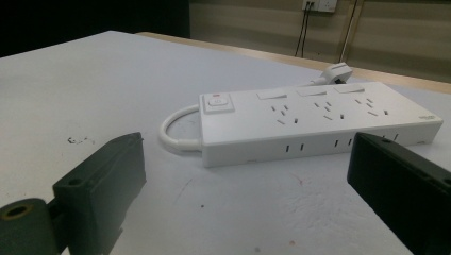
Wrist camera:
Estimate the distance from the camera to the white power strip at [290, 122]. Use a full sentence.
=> In camera coordinates, the white power strip at [290, 122] has a depth of 202 mm.
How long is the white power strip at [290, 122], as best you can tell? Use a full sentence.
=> Based on the photo, the length of the white power strip at [290, 122] is estimated at 211 mm.
